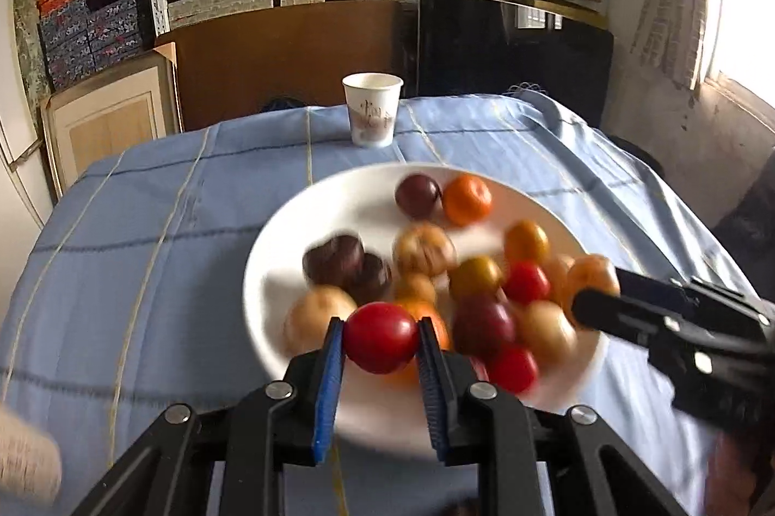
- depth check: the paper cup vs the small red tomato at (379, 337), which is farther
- The paper cup is the farther one.
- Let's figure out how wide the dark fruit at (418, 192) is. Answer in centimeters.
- Approximately 3.6 cm.
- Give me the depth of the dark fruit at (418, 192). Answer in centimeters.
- That's 28.3 cm.
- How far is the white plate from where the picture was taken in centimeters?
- 16.6 cm, roughly.
